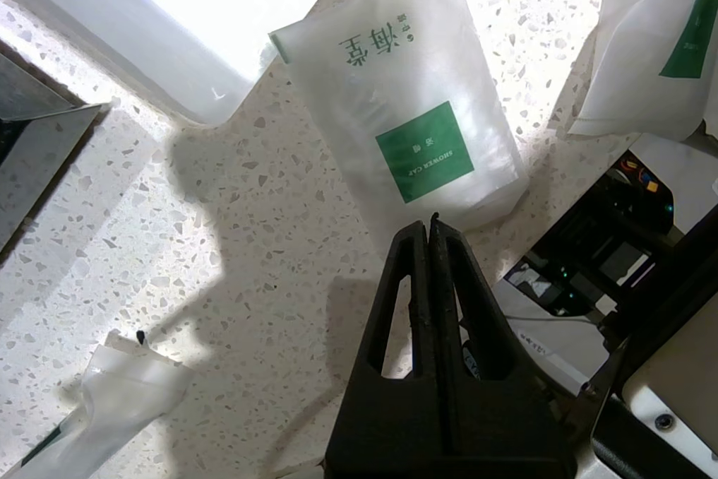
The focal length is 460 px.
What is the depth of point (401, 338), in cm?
21.0
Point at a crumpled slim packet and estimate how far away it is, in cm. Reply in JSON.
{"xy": [107, 395], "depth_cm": 18.7}
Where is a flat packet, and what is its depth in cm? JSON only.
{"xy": [403, 121], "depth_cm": 16.2}
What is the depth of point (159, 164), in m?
0.174
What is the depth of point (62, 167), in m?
0.170
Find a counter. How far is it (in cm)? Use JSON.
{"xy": [241, 283], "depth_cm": 19.5}
